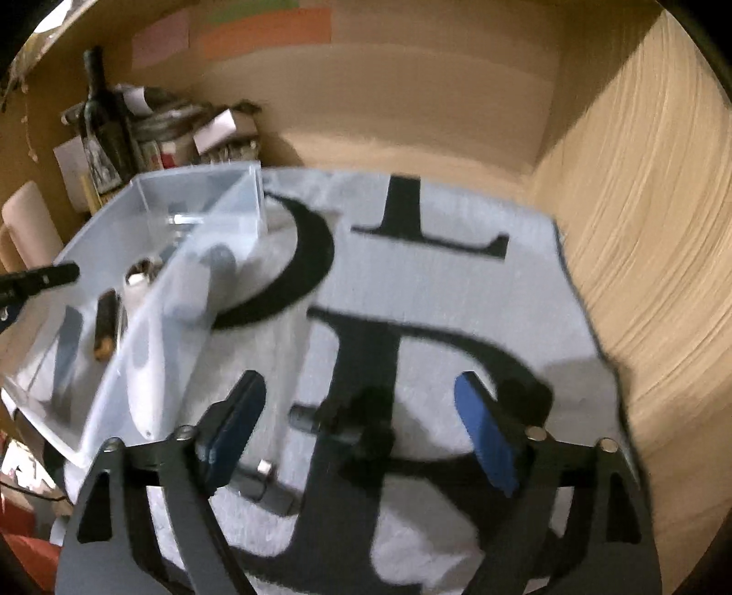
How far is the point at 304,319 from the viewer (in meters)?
0.205

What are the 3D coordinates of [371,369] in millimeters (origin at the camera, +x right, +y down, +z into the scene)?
(9, 42, 180)

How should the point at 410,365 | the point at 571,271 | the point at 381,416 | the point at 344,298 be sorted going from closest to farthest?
1. the point at 381,416
2. the point at 410,365
3. the point at 344,298
4. the point at 571,271

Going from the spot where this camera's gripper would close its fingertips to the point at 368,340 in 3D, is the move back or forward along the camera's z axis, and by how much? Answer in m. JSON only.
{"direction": "forward", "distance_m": 0.066}

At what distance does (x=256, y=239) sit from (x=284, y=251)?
0.038 m

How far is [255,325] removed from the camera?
7.81 inches

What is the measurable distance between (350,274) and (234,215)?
11.0 centimetres

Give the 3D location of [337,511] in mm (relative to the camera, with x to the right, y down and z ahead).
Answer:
(-11, 108, 119)

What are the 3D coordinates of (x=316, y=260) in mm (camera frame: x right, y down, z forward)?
(-37, -39, 248)

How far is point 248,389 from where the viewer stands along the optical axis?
0.091 m

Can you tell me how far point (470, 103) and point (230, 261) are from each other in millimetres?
362

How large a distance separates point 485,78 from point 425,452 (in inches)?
16.78

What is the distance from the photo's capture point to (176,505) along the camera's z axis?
41 millimetres

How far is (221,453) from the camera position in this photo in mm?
66

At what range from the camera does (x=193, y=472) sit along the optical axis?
0.177ft

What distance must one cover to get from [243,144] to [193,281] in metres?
0.284

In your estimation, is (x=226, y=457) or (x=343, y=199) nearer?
(x=226, y=457)

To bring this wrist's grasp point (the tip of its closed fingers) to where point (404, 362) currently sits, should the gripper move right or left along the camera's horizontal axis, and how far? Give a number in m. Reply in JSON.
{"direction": "right", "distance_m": 0.030}

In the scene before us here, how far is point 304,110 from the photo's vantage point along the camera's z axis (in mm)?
339

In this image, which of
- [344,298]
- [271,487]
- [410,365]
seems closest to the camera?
[271,487]

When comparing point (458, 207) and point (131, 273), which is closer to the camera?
point (131, 273)

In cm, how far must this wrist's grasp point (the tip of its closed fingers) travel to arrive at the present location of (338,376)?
4.9

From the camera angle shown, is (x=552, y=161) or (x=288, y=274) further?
(x=552, y=161)

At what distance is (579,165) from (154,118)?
55.8cm

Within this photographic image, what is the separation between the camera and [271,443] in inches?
5.63

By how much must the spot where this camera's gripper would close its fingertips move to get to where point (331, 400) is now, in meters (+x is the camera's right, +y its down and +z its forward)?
(-0.017, 0.022, 0.035)

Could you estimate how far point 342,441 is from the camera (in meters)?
0.147
